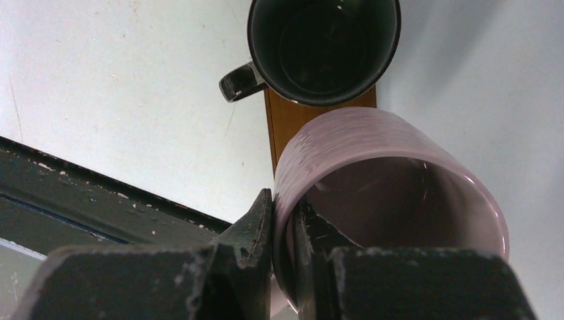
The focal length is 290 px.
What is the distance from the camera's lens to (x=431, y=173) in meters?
0.158

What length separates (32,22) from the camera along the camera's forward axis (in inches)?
12.01

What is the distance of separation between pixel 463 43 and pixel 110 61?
1.156 feet

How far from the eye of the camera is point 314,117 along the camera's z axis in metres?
0.262

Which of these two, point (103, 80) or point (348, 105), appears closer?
point (348, 105)

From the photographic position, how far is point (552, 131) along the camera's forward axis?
0.265 m

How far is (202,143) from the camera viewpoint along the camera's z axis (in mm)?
311

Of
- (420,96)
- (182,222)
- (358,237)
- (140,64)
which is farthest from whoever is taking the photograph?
(182,222)

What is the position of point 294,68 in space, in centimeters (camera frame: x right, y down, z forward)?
(0.9, -8.1, 25.1)

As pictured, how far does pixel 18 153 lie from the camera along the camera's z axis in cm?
34.0

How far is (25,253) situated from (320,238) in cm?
45.8

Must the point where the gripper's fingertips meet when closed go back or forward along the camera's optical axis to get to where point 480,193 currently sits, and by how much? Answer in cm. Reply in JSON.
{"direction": "back", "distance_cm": 3.9}

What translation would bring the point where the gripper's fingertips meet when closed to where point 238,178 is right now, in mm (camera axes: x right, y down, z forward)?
(-50, 2, 165)

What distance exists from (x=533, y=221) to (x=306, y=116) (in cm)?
25.2

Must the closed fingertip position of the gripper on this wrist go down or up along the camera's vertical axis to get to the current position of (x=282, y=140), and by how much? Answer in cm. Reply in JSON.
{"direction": "up", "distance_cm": 3.7}

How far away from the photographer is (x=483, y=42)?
25.6cm

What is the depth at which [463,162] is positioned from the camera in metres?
0.281

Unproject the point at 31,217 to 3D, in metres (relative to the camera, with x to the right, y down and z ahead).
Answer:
(-0.316, 0.070, 0.353)

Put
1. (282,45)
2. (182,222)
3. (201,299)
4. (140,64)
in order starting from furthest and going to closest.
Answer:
(182,222) > (140,64) > (282,45) > (201,299)

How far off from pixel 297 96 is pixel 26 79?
13.20 inches

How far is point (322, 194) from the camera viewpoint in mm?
176

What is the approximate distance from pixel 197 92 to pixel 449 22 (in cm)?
25.0

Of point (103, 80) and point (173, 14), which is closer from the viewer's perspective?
point (173, 14)

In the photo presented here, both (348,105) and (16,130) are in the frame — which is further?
(16,130)

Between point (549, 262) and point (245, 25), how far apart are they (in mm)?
391

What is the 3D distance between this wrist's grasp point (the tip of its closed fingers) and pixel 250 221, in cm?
5.2

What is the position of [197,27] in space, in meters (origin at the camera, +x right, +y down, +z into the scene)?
(-0.087, -0.134, 0.285)
